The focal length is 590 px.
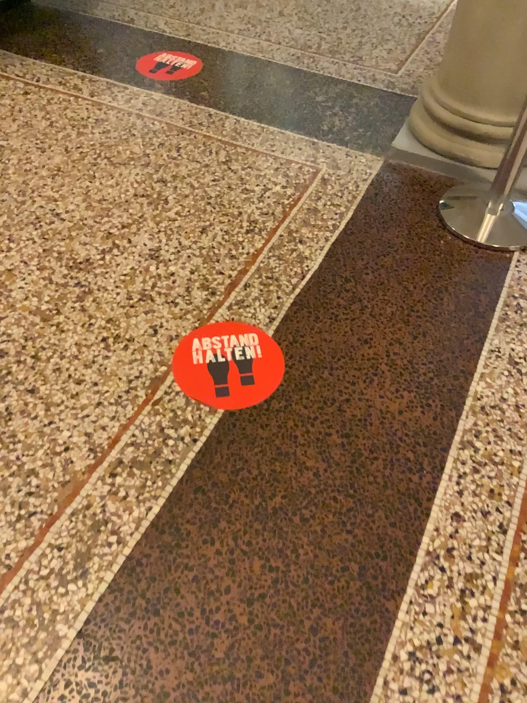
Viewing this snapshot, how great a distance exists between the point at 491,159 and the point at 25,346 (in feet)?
5.46

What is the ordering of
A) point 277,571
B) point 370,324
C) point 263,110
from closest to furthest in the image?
point 277,571 → point 370,324 → point 263,110

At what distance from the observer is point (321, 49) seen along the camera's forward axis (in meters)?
2.88

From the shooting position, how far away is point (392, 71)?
2787 mm

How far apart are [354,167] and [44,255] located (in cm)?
116

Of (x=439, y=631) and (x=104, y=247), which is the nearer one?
(x=439, y=631)

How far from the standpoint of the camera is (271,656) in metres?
1.10

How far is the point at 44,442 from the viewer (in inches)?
54.1

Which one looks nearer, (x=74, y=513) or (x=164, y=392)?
(x=74, y=513)

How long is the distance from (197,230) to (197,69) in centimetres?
118

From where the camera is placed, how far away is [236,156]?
2225 millimetres

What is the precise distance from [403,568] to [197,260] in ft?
3.48

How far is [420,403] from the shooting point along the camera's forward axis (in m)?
1.49

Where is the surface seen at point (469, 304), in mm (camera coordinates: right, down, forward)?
(610, -116, 1728)

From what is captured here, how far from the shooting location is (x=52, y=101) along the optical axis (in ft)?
7.97

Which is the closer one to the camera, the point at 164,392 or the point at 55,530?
the point at 55,530

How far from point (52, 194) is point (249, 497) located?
1298 mm

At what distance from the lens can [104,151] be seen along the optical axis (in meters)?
2.20

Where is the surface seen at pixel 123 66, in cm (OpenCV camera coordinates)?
(-63, -127, 267)

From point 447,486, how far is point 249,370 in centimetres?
56

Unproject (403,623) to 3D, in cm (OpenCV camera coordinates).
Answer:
(27, 54, 114)

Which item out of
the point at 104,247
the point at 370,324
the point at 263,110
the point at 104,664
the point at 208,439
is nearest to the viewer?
the point at 104,664

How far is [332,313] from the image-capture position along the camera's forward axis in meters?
1.69
